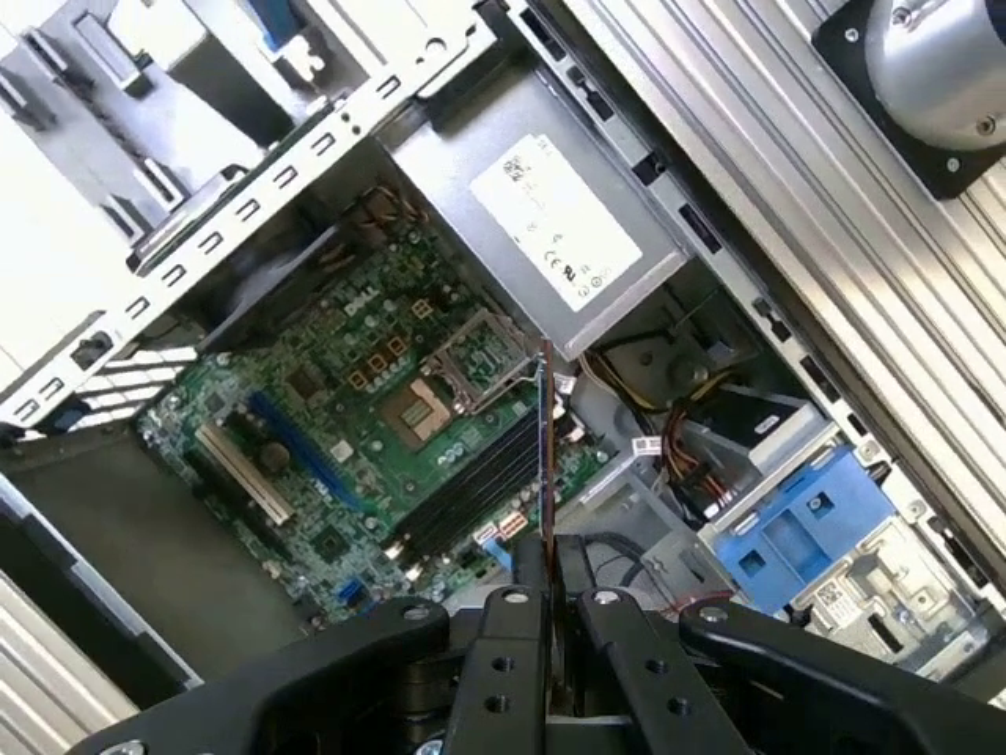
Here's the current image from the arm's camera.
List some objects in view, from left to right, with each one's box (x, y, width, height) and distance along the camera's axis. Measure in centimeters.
green motherboard: [138, 212, 469, 416]; 44.3 cm
black RAM slot: [184, 451, 107, 107]; 43.8 cm
black RAM slot: [385, 412, 153, 154]; 44.3 cm

